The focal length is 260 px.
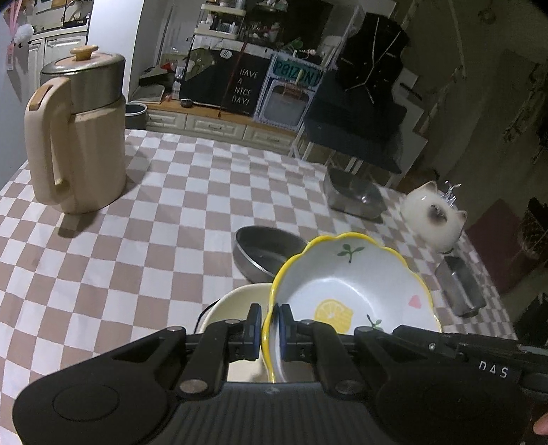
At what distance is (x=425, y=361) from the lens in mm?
64

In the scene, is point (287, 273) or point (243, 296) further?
point (243, 296)

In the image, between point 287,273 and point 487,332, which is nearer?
point 287,273

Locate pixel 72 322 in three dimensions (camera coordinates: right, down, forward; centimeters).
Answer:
(-22.4, 10.4, 21.4)

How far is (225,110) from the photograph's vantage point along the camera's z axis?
197.3 centimetres

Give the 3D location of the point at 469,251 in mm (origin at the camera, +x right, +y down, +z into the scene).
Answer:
(612, 75, 657)

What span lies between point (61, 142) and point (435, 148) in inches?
124.18

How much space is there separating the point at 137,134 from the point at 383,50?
1.876 meters

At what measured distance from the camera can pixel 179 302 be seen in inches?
11.20

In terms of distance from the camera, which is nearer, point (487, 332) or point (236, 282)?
point (236, 282)

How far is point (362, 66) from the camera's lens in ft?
5.423

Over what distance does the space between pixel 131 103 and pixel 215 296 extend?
6.587ft

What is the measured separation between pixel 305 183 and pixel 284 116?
1.638 meters

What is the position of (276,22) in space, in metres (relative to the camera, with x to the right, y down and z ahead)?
(0.024, -1.546, 1.599)

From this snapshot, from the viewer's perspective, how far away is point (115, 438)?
32mm

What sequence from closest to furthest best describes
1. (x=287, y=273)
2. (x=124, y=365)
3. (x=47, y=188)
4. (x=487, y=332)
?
(x=124, y=365)
(x=287, y=273)
(x=47, y=188)
(x=487, y=332)

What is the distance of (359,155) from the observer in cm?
184.0

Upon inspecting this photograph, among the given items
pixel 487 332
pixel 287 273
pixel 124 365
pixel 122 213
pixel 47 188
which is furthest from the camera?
pixel 487 332

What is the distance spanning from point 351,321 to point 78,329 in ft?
0.906

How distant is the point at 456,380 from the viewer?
0.165ft

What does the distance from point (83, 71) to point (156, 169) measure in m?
0.253

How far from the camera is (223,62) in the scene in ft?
5.575

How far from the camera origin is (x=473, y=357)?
105mm
